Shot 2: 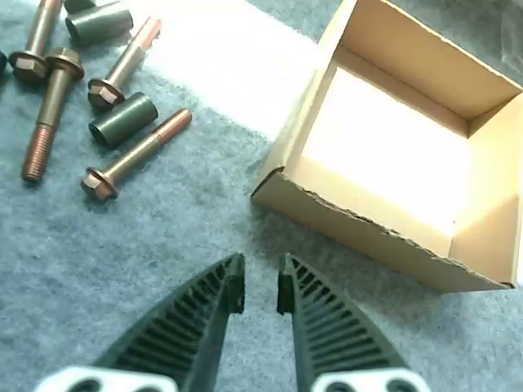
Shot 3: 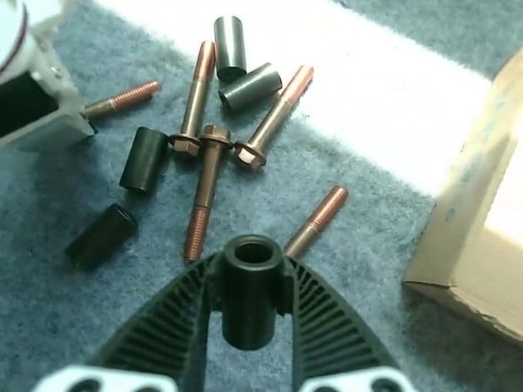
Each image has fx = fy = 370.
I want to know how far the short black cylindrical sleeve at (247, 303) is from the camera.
115 mm
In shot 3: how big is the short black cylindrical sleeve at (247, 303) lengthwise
38 mm
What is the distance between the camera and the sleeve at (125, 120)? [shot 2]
197 mm
